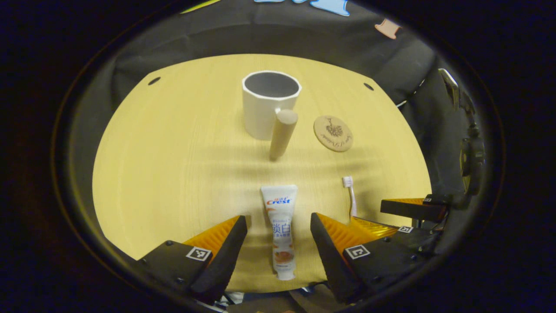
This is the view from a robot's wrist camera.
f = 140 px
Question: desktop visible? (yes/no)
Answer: yes

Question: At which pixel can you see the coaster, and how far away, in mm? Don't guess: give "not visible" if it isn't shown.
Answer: 333,133, 268 mm

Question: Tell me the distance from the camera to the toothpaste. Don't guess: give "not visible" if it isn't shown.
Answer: 156 mm

